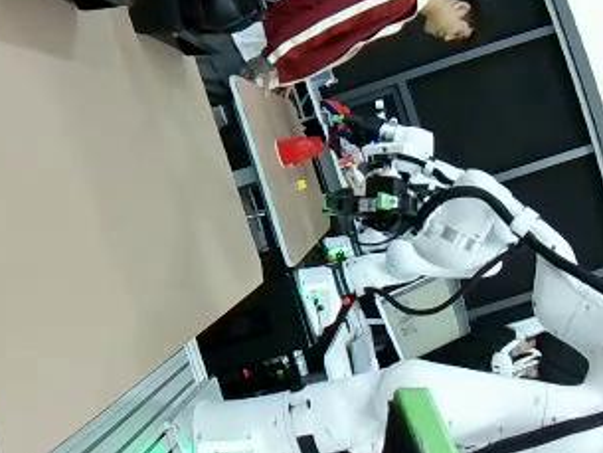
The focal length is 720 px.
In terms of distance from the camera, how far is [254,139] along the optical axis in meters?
2.095

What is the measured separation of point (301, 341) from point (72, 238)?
5.111 feet

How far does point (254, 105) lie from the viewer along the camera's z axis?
2.228m

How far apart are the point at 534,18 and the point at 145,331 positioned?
421.0 cm

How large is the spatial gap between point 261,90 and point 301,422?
1.606 meters

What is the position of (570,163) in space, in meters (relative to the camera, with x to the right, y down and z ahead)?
(1.699, -0.384, 4.296)

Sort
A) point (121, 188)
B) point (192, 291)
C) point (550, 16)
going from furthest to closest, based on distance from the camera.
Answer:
1. point (550, 16)
2. point (192, 291)
3. point (121, 188)

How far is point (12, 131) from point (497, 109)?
13.585ft

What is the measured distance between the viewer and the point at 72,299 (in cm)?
57.7

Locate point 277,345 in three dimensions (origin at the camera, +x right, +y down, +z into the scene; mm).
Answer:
(-67, 358, 2147)

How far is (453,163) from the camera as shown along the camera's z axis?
446.0 cm

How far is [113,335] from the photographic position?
634mm

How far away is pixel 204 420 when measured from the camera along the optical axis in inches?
41.73

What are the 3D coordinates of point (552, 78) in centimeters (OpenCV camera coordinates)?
(159.9, -91.1, 427.7)

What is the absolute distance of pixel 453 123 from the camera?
4432 mm

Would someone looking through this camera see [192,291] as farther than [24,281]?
Yes

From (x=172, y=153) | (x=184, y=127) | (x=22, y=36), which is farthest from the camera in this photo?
(x=184, y=127)

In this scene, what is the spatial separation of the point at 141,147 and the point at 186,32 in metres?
0.237

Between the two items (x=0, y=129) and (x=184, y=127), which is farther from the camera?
(x=184, y=127)

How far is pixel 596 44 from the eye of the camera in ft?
13.224

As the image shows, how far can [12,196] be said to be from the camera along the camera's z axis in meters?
0.530

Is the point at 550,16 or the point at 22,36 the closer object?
the point at 22,36

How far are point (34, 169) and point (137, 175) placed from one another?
240 mm
